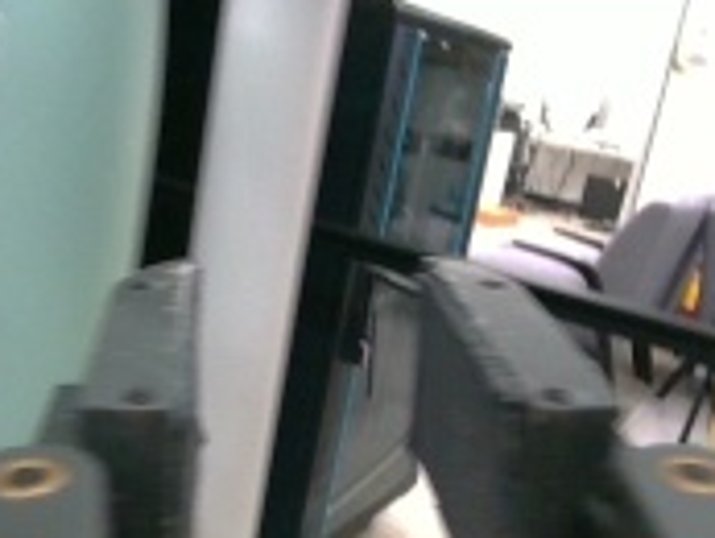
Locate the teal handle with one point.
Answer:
(59,126)

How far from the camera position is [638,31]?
4943 mm

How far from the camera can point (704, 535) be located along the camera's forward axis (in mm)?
66

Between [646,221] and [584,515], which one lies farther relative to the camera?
[646,221]

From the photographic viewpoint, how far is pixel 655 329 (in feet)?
3.65

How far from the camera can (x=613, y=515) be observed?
0.07m

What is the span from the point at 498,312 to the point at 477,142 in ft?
6.39

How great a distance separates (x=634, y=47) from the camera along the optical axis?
495.9 centimetres

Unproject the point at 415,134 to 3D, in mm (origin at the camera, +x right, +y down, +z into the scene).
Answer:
(101, -246, 1696)

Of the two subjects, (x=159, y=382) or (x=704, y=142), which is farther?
(x=704, y=142)

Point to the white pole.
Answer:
(262, 126)

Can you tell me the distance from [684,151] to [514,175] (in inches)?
34.45

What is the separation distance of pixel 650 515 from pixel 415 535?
2.20 metres

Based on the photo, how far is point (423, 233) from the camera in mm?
1862

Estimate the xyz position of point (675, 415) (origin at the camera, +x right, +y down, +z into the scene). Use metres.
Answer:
(1.143, 0.538, 3.385)

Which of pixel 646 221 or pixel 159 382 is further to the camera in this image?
pixel 646 221

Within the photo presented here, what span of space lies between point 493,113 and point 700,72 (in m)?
3.20

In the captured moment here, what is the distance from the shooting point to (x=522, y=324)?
0.09 metres

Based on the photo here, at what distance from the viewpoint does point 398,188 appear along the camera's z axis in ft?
5.50
